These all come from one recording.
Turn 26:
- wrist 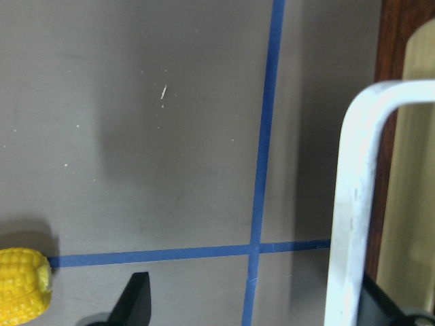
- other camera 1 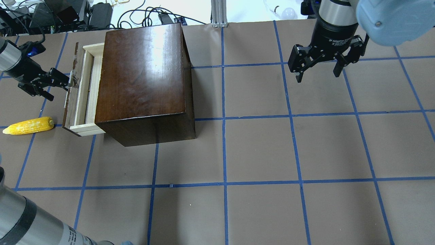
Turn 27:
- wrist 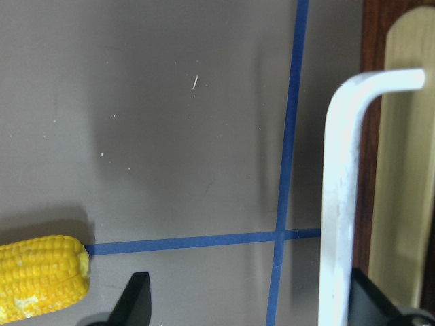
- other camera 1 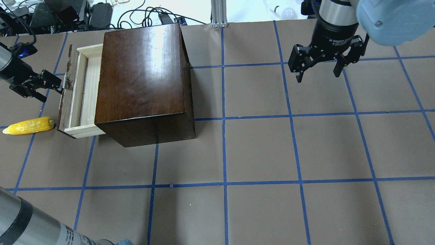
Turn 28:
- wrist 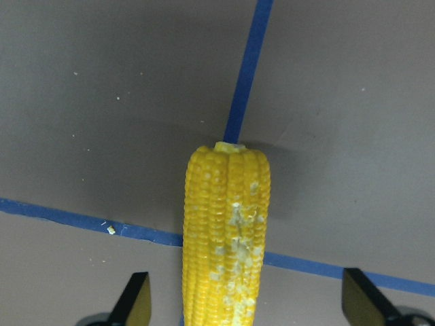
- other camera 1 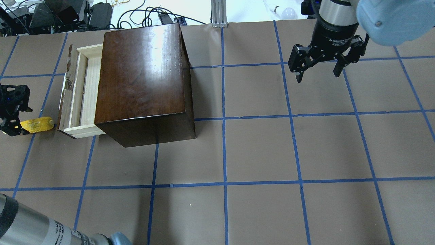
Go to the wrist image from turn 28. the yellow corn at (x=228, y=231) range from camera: 17.6 cm
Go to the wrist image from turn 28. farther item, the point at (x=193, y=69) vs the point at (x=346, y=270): the point at (x=193, y=69)
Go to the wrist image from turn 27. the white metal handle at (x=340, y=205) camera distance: 12.1 cm
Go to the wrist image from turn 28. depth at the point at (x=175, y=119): 21.0 cm
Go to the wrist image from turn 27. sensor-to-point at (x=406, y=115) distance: 13.4 cm
